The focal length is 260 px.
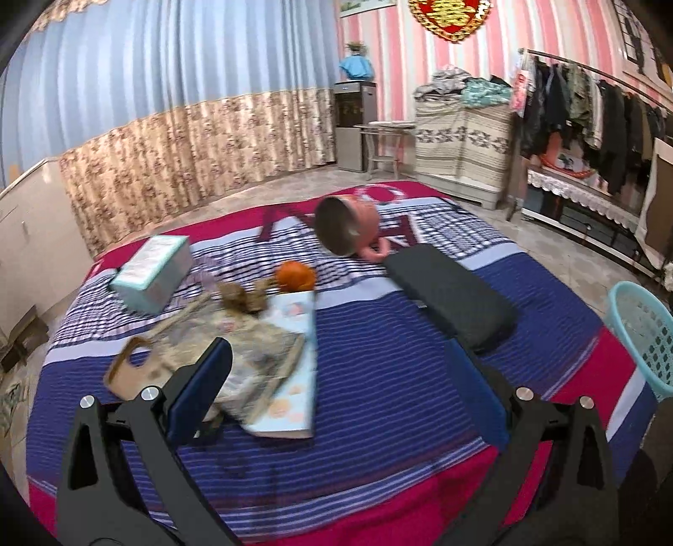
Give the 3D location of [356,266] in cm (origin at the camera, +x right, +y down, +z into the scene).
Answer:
(2.3, -0.1, 30.6)

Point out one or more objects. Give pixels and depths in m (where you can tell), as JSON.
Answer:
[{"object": "orange peel", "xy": [295, 275], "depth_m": 0.267}, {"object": "black case", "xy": [450, 294], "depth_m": 0.243}, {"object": "crumpled paper bag", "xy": [236, 357]}, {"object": "booklet", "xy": [299, 371], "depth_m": 0.195}, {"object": "teal box", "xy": [154, 273], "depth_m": 0.247}]

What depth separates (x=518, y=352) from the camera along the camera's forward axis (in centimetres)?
19.1

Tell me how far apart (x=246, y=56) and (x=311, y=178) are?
1.465 meters

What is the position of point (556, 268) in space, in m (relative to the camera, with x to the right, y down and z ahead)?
(1.249, 0.007, 1.081)

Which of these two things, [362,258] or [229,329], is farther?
[362,258]

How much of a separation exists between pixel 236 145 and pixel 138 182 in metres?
0.979

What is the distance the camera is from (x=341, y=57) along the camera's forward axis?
229.4 cm

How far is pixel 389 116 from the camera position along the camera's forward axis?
2405mm

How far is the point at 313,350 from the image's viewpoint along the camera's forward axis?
0.710ft

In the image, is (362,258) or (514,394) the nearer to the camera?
(514,394)

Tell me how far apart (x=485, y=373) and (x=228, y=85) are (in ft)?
8.467

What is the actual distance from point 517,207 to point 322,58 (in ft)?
8.194

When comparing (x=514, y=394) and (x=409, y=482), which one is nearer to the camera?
(x=514, y=394)

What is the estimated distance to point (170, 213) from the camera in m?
1.902

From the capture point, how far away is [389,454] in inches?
5.43

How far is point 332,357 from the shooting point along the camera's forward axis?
8.34 inches

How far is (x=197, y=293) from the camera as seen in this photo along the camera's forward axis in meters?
0.282
